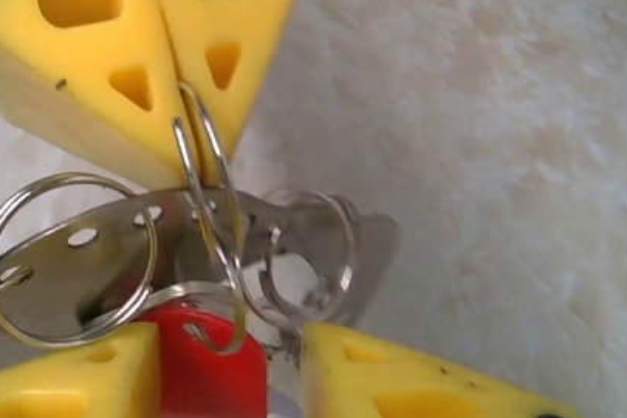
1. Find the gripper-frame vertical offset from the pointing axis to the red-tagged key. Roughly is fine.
down by 1 cm
